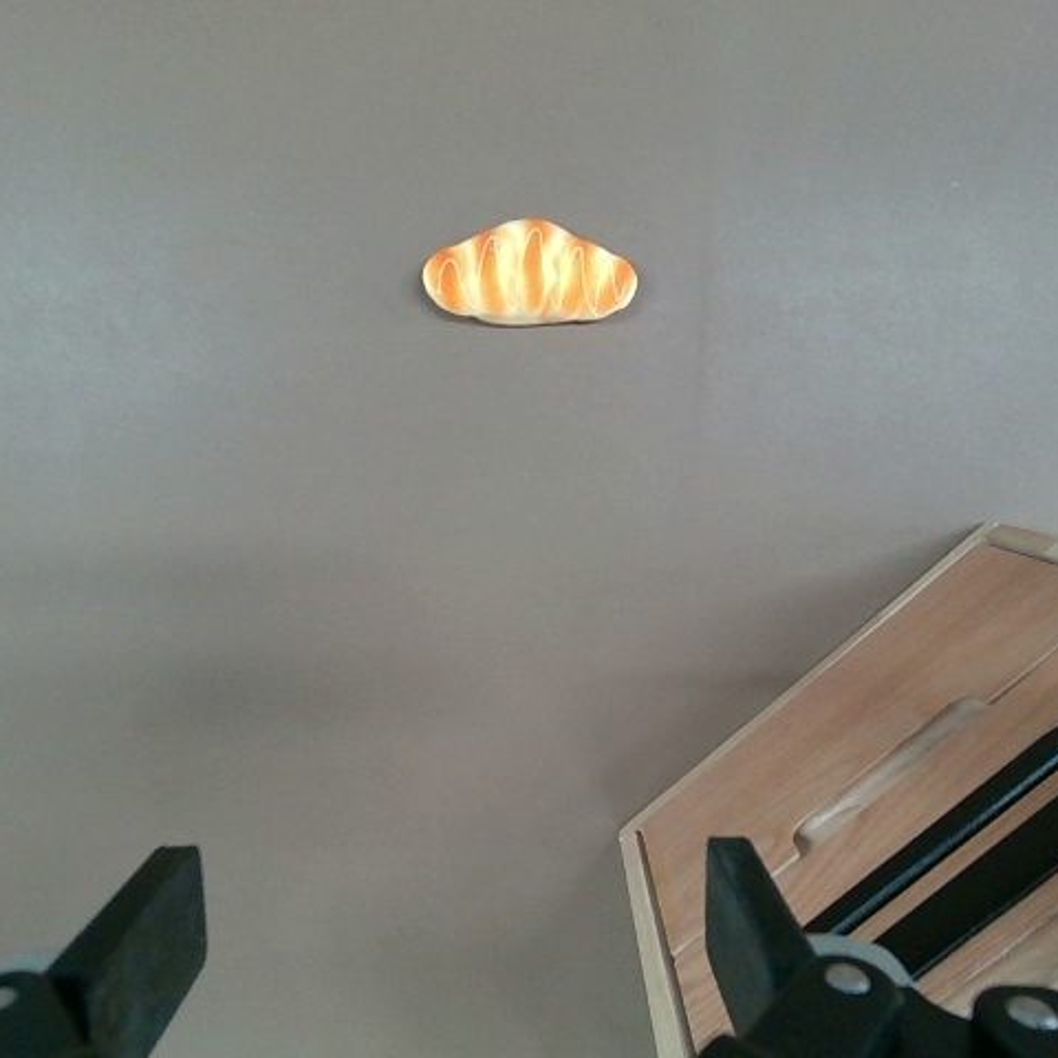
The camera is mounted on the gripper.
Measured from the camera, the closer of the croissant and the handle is the handle.
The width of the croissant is 6.1 centimeters.
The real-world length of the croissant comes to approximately 12.9 centimeters.
